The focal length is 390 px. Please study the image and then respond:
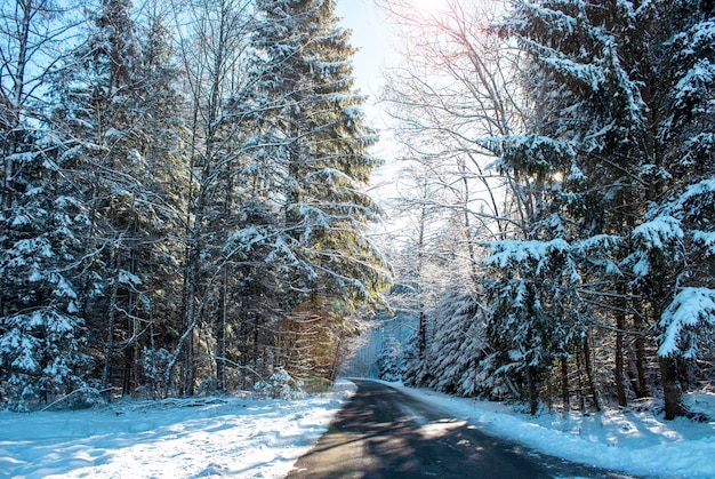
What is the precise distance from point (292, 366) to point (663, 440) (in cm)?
1137

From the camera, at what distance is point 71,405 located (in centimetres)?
977

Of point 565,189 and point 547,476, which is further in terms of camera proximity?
point 565,189

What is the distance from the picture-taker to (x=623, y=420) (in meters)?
7.94

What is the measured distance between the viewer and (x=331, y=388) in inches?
765

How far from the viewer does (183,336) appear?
874 centimetres

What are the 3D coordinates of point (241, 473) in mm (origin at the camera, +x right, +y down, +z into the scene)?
(-1363, 2753, 4535)

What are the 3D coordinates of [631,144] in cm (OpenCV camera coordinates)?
(572, -198, 806)

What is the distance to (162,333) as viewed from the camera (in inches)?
723

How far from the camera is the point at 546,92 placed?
10312mm

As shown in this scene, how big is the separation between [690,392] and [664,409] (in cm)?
248

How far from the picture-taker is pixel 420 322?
2747 centimetres

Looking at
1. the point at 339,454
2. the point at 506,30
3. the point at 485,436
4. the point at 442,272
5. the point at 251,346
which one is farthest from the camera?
the point at 251,346

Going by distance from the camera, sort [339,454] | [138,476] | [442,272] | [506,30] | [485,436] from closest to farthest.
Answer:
1. [138,476]
2. [339,454]
3. [485,436]
4. [506,30]
5. [442,272]

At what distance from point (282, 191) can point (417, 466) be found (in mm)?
9337

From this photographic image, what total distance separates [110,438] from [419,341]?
24312 millimetres

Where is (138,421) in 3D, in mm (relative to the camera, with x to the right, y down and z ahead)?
(-4256, 3533, 7504)

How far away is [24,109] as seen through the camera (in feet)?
20.9

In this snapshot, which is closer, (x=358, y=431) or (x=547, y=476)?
(x=547, y=476)

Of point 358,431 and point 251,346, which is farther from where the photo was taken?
point 251,346

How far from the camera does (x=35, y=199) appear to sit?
455 inches

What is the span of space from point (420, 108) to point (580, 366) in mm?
9465

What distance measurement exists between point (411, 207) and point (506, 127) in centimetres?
340
